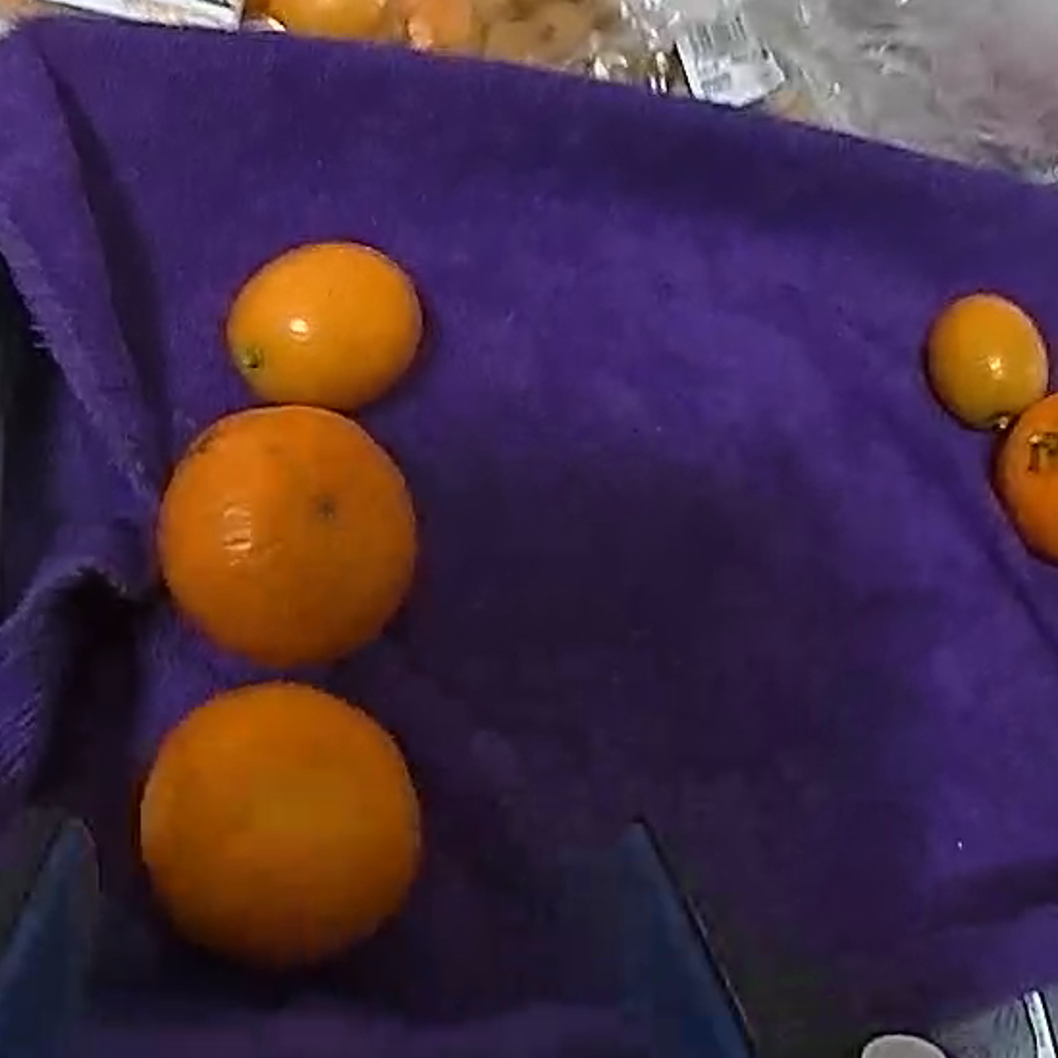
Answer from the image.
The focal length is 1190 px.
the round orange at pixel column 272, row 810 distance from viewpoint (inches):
6
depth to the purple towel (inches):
9
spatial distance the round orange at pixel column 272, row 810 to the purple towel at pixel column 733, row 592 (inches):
5
